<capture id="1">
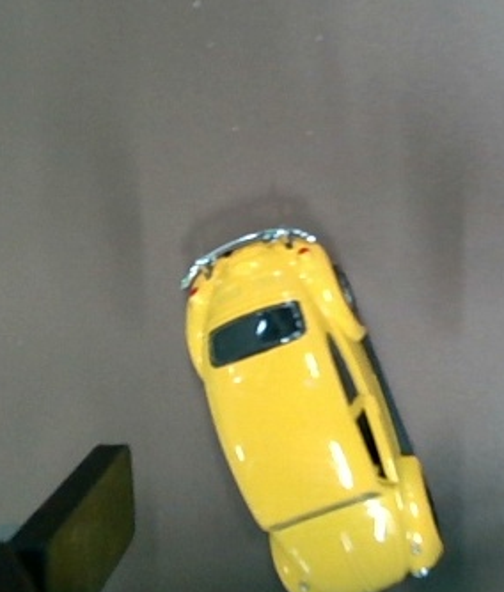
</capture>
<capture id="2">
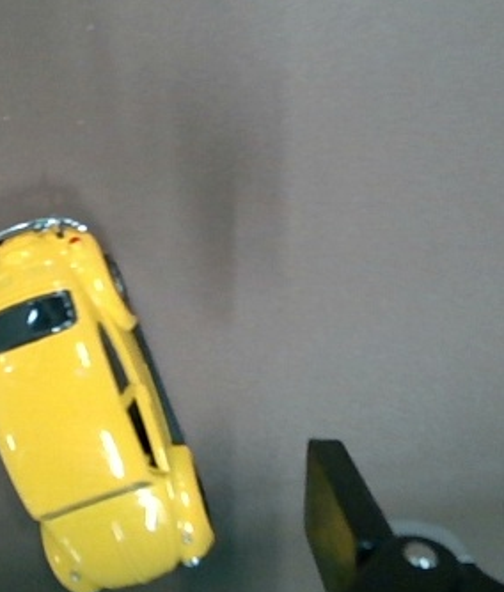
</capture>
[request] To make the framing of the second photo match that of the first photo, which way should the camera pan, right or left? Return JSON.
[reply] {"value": "left"}
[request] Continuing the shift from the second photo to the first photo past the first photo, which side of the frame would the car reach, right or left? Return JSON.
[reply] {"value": "right"}
